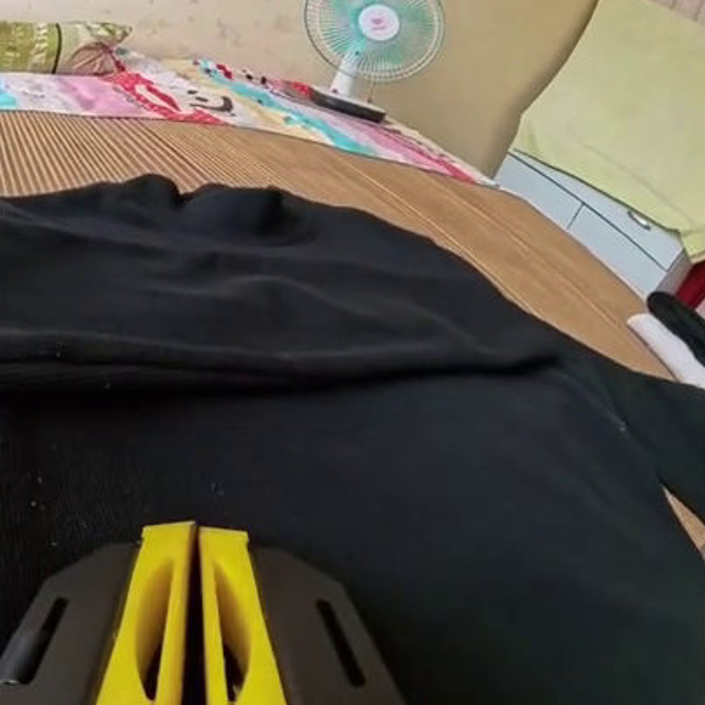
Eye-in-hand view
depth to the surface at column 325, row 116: 126.5 cm
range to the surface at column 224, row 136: 73.9 cm
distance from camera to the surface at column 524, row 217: 113.4 cm
